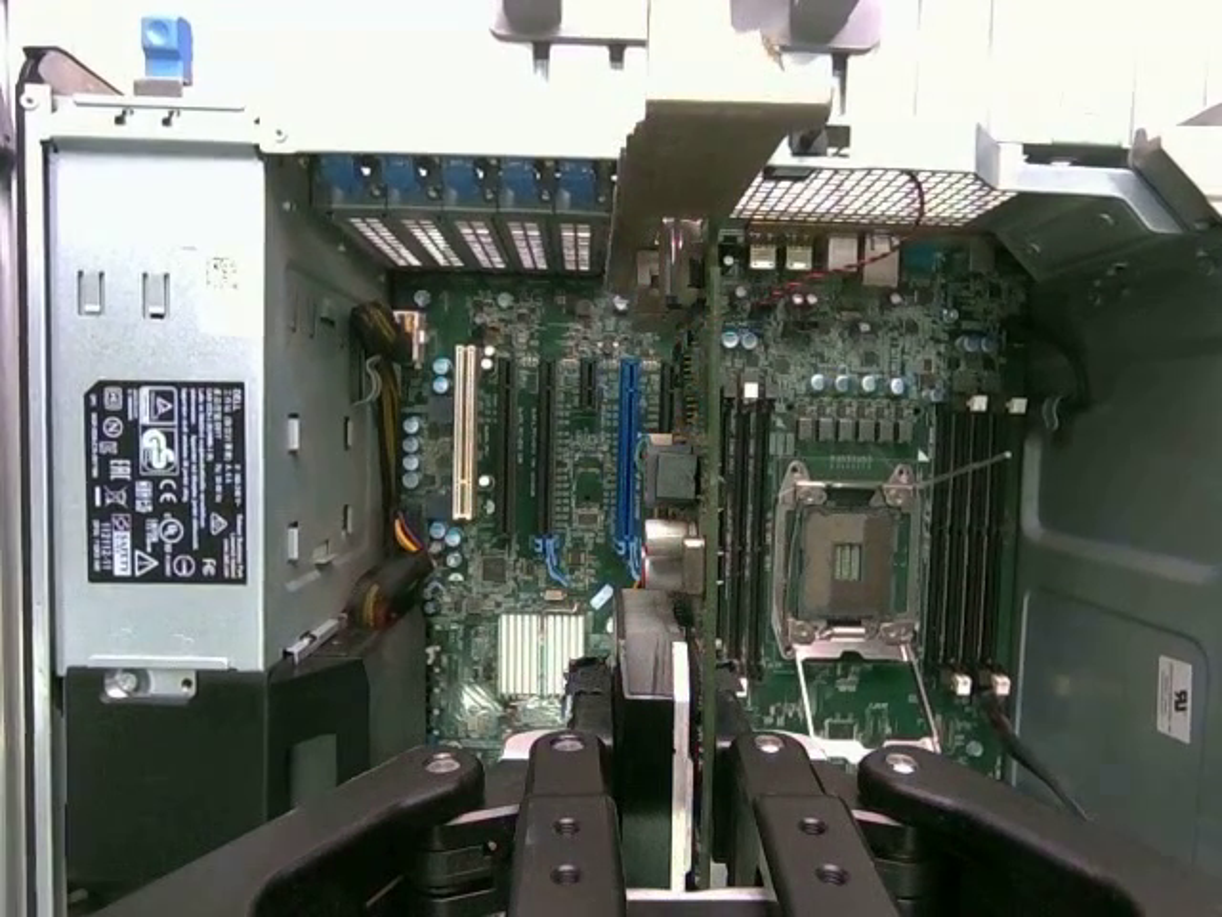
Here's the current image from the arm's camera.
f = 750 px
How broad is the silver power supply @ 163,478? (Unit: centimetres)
12.8 cm

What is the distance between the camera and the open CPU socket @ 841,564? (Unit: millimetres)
389 mm

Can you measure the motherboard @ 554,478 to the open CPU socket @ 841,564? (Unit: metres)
0.154 m

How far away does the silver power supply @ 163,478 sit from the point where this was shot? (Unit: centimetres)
23.6 cm

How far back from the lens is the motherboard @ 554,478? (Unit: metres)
0.384 m

